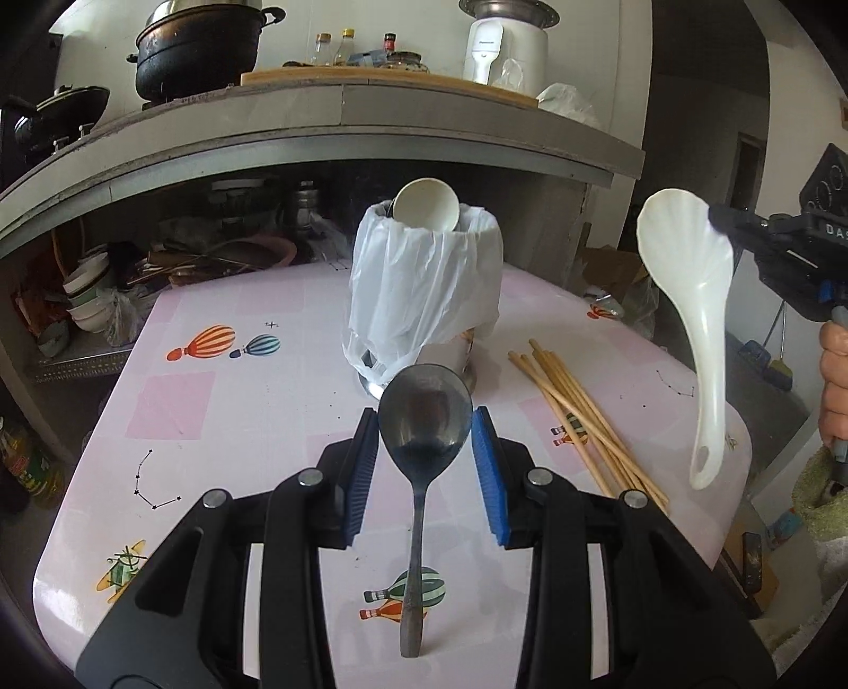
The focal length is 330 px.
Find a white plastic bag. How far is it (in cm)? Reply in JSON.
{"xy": [422, 288], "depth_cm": 21.4}
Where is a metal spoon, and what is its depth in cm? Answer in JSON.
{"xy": [425, 412], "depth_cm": 12.9}
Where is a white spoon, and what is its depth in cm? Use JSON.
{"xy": [687, 257], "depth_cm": 13.6}
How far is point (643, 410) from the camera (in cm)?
30.9
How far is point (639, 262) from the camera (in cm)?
103.0
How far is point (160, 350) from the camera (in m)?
0.307
